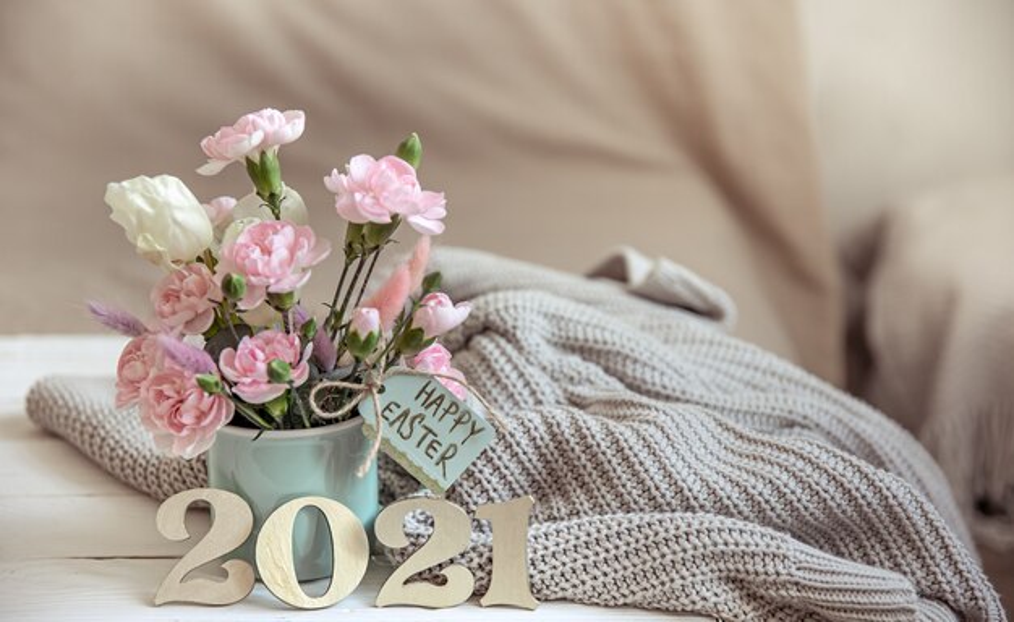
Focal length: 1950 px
* **camera-to-mint green vase @ (297, 478) distance:** 1043 mm
* **camera-to-paper gift tag @ (426, 430) distance:** 1044 mm
* **camera-to-beige knitted blanket @ (660, 454) distance:** 1099 mm
* **camera-to-bouquet of flowers @ (258, 290) distance:** 989 mm
* **camera-to-point (102, 519) distance:** 1157 mm
* **camera-to-point (259, 355) distance:** 991 mm
* **viewer distance to point (488, 281):** 1339 mm
* **true distance the bouquet of flowers @ (258, 290) to the beige knitted blanket @ (660, 454):** 256 mm
